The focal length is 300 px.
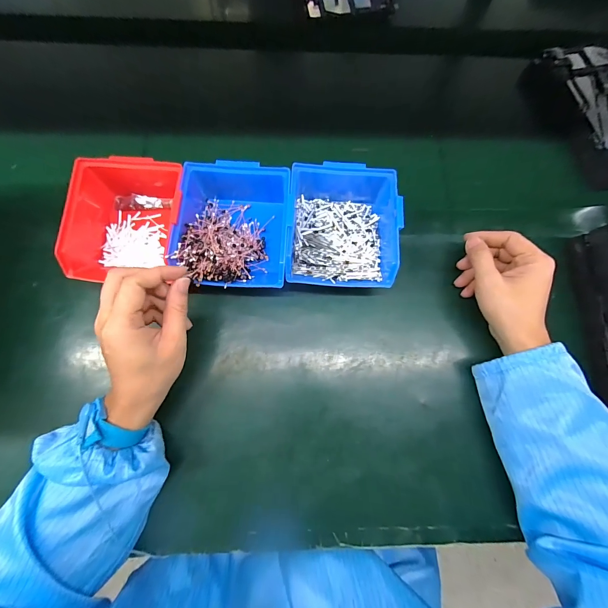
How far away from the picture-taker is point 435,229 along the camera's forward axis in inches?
15.77

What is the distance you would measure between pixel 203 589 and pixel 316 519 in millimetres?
131

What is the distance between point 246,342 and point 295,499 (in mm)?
178

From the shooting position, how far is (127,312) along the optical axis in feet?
0.819

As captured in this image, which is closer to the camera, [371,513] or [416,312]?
[371,513]

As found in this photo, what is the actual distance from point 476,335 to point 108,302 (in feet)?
1.293

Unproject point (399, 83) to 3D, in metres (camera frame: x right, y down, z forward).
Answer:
(0.268, -0.619, 0.831)

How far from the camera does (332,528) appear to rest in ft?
1.019

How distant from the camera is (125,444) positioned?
10.92 inches

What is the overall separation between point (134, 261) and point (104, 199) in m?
0.101

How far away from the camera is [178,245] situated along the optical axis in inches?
12.46

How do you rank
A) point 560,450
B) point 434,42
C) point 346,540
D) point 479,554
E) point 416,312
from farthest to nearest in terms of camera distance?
1. point 479,554
2. point 434,42
3. point 416,312
4. point 346,540
5. point 560,450

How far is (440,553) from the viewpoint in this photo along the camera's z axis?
0.902 meters

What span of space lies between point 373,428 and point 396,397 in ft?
0.147

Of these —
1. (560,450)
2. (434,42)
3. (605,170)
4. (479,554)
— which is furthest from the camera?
(479,554)

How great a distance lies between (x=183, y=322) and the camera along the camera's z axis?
0.282m

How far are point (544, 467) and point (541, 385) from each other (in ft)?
0.250

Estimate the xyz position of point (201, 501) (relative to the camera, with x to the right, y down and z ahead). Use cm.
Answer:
(-10.8, 20.9, 31.2)

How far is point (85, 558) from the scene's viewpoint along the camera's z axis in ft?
0.857

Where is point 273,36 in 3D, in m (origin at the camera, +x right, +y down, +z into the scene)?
(-0.081, -0.703, 0.779)

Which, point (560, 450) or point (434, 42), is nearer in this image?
point (560, 450)

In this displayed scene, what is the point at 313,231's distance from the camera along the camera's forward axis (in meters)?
0.368

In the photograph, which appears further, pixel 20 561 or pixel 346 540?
pixel 346 540
